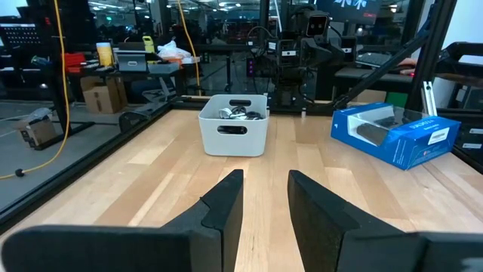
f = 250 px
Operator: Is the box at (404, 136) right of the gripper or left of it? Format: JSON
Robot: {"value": "right"}
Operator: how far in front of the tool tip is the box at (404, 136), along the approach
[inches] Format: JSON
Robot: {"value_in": 12.5}
